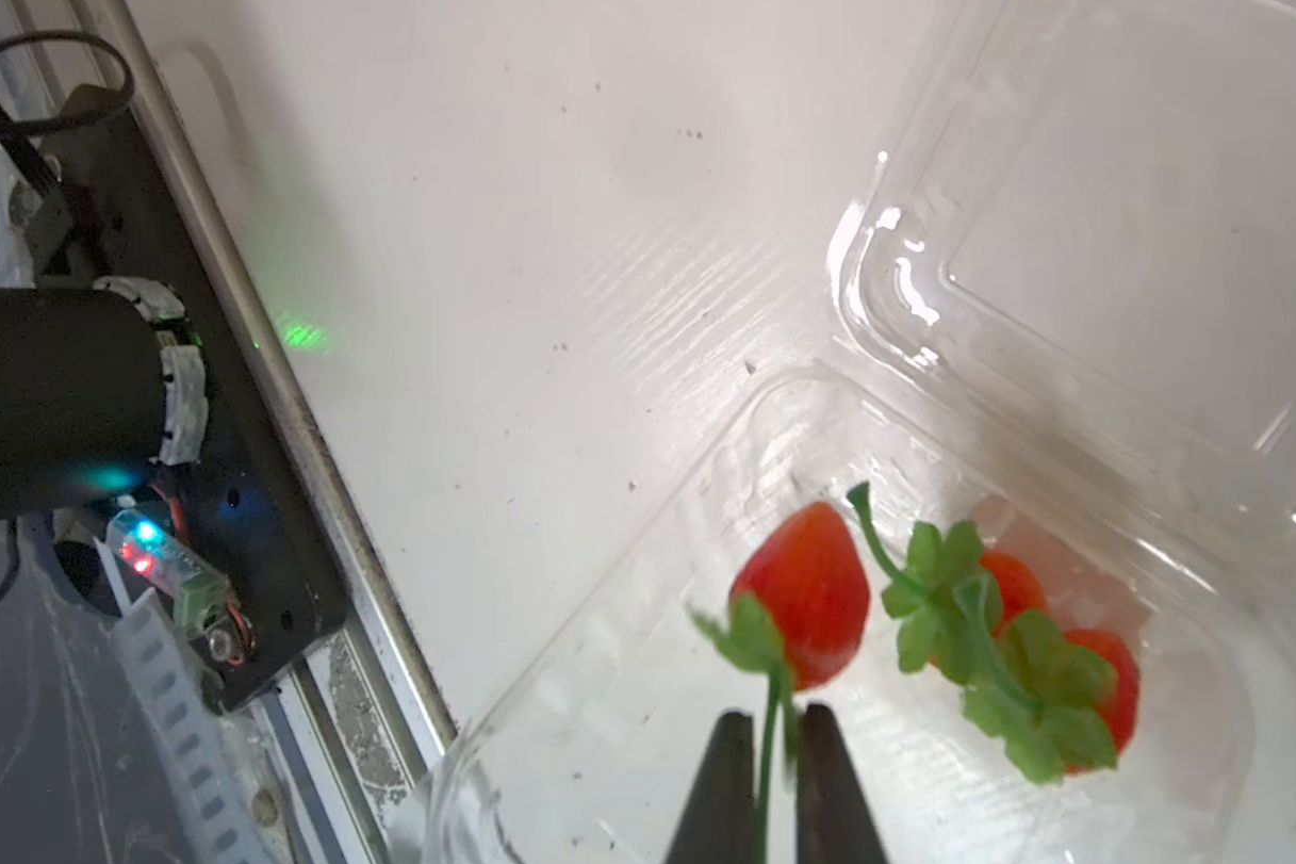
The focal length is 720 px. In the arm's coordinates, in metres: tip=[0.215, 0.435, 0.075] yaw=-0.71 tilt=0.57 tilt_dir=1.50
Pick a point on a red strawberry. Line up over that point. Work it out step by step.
Red strawberry: pixel (807, 593)
Where the gripper would land: (858, 597)
Gap right in the picture ≈ 0.003 m
Gap up in the picture ≈ 0.016 m
Picture right, in the arm's axes = (cos(yaw), sin(yaw)) = (cos(-0.71), sin(-0.71)) = (0.758, -0.652)
Picture up, in the arm's axes = (-sin(yaw), cos(yaw)) = (0.652, 0.758)
Move = gap right · picture right + gap up · picture up = 0.003 · (0.758, -0.652) + 0.016 · (0.652, 0.758) = (0.013, 0.010) m
New position = tip + move = (0.215, 0.435) + (0.013, 0.010) = (0.228, 0.445) m
Distance to move = √(0.013² + 0.010²) = 0.016 m
Lined up already (within 0.02 m)? 0.016 < 0.02, so yes
